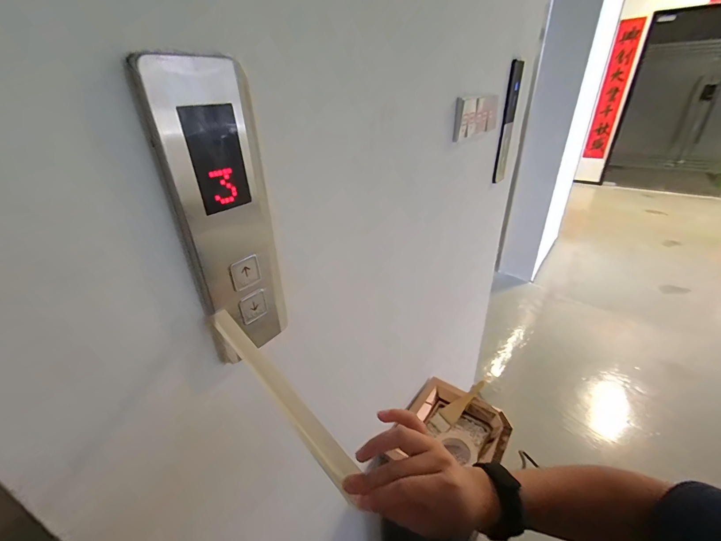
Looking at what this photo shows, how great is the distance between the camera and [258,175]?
32.7cm

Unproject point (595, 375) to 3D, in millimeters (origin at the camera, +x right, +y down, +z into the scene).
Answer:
(1591, 709, 2171)

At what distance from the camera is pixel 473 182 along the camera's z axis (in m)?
1.028

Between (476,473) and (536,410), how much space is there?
186.6cm

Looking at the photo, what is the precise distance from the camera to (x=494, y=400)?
5.895 ft

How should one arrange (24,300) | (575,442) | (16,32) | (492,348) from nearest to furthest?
(24,300)
(16,32)
(575,442)
(492,348)

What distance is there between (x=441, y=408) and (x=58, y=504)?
90.6 cm

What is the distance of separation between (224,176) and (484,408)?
99.5 centimetres

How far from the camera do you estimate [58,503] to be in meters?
0.271

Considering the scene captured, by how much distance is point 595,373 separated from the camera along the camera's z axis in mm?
2207

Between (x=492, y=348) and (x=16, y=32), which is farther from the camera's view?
(x=492, y=348)

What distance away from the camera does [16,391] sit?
23.0cm

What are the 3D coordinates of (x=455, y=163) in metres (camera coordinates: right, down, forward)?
(0.290, -0.330, 0.984)

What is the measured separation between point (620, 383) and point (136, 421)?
2.493 meters

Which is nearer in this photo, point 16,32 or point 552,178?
point 16,32

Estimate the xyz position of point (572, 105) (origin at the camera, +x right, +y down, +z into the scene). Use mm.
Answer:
(1463, -1142, 2221)

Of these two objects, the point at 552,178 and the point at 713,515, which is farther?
the point at 552,178

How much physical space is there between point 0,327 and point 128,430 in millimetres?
148

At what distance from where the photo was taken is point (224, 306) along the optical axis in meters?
0.337

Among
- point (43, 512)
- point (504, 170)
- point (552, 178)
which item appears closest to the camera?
point (43, 512)

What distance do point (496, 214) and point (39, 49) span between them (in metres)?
1.182

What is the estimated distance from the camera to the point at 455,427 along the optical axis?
0.949 metres

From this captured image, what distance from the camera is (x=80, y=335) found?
258 mm
